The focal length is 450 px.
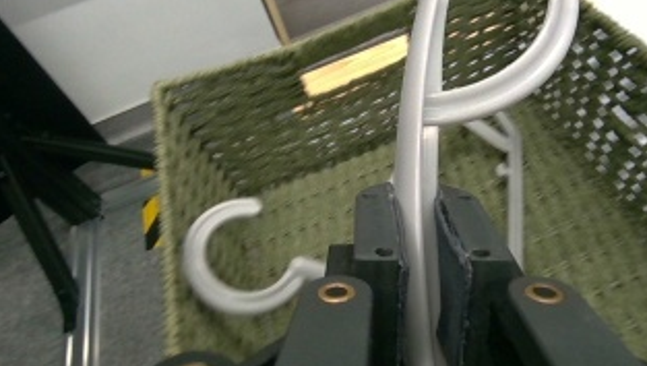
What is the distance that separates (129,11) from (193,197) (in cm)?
118.8

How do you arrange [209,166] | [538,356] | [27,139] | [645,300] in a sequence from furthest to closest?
[27,139] → [209,166] → [645,300] → [538,356]

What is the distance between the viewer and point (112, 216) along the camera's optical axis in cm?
131.1

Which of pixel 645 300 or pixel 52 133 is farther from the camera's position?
pixel 52 133

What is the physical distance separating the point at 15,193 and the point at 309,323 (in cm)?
127.3

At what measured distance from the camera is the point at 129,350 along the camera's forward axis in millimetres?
1030

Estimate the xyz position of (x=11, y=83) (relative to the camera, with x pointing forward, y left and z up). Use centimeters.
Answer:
(109.3, 70.4, 22.4)

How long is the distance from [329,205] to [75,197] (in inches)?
45.02

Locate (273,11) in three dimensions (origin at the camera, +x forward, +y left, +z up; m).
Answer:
(1.417, 0.148, 0.528)

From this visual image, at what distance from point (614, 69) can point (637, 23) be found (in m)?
0.210

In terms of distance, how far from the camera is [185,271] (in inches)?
8.46

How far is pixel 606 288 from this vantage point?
25.1 centimetres

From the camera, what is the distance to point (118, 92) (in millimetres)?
1410

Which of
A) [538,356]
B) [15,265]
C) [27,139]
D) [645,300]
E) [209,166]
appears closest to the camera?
[538,356]

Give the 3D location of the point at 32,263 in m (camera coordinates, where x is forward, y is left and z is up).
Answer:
(1.274, 0.778, -0.218)

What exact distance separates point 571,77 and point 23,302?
134.9 centimetres

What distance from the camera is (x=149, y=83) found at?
1424 mm

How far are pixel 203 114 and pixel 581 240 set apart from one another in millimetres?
265

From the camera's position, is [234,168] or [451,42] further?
[234,168]

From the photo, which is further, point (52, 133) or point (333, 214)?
point (52, 133)

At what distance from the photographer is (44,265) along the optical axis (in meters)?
1.121

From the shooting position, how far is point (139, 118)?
4.860ft

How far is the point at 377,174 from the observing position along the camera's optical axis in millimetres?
351
